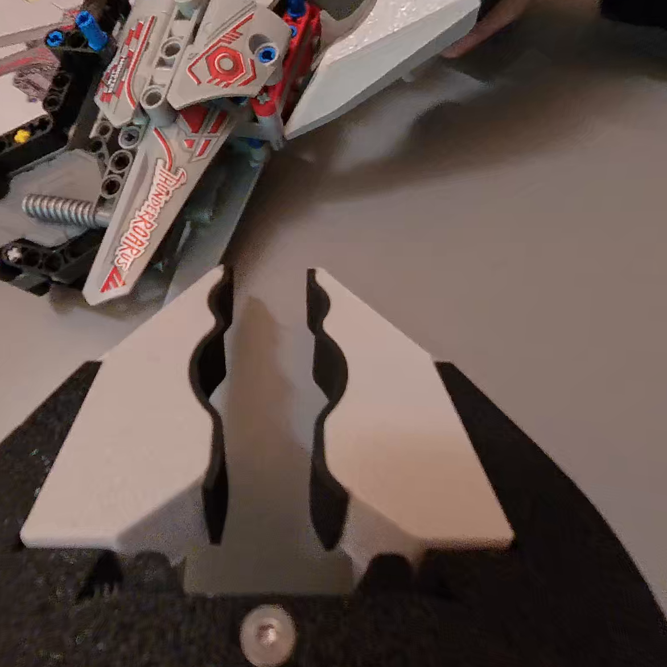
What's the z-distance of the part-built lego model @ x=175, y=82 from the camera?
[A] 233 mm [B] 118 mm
B
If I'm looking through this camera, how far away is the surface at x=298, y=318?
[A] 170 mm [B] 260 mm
A
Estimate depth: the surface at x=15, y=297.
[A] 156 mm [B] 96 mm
A
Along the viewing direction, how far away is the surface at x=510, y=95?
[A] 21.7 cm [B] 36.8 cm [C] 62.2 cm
A
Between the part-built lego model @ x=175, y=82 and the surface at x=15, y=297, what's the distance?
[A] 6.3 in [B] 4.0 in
B
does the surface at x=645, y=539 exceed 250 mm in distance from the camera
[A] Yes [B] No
B
